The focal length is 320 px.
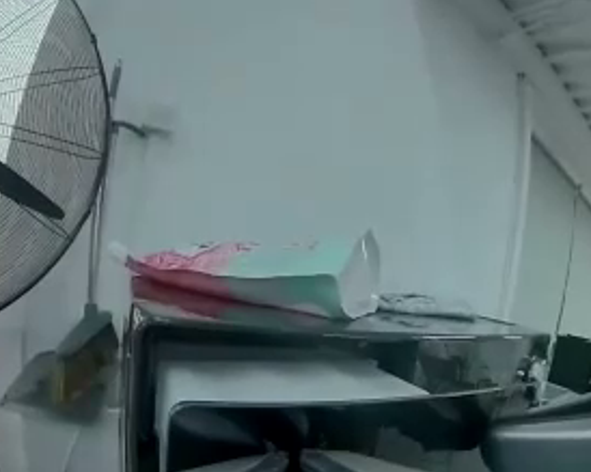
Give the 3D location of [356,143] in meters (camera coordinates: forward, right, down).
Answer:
(1.144, 0.214, -0.328)

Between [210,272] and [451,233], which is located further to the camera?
[451,233]

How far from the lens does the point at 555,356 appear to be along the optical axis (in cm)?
200.1

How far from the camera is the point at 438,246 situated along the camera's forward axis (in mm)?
1379

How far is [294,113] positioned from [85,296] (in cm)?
79.4

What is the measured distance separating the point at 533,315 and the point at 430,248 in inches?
73.11

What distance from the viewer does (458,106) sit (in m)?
1.47

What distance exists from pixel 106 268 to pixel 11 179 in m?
0.30

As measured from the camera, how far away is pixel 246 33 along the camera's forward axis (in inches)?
37.12

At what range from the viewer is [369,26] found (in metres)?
1.19

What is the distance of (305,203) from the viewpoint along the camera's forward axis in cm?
103.7

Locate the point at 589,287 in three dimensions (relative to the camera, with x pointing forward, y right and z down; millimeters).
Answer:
(3350, 3782, 490)

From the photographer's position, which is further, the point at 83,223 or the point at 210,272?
the point at 83,223

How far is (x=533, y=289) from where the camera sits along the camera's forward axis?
7.619ft

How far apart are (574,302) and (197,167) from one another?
415.6cm

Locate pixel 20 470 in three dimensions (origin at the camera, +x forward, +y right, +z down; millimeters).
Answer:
(481, -641, 509)

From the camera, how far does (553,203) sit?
8.122 feet

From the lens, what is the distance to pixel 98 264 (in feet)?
2.30

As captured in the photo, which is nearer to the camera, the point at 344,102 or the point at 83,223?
the point at 83,223

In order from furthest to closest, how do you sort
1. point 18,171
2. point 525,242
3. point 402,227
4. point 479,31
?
point 525,242 > point 479,31 > point 402,227 > point 18,171

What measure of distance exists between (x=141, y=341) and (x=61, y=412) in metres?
0.63

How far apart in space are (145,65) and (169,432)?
0.95m

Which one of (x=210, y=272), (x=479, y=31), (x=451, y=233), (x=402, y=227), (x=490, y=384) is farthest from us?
(x=479, y=31)
